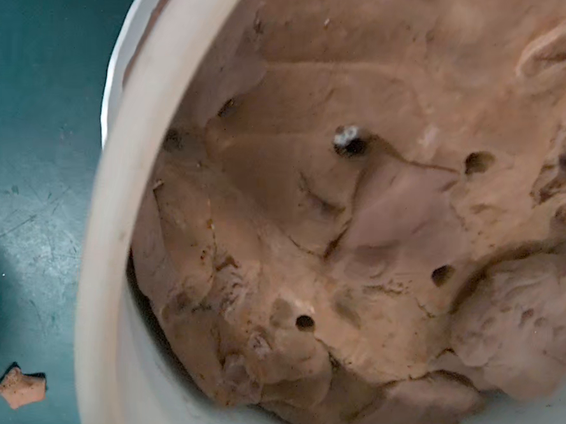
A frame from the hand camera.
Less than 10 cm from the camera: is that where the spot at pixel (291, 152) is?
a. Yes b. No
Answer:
b. No
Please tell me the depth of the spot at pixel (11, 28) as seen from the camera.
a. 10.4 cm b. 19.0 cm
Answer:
b. 19.0 cm
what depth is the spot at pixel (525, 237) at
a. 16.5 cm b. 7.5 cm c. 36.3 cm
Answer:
a. 16.5 cm
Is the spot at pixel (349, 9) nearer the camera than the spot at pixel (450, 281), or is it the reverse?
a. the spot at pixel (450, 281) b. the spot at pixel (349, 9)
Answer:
b. the spot at pixel (349, 9)
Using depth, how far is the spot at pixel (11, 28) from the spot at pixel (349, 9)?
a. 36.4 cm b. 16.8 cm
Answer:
b. 16.8 cm
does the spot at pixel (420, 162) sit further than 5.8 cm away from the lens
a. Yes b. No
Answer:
a. Yes
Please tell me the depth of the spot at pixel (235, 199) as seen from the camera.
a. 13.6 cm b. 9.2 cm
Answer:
a. 13.6 cm
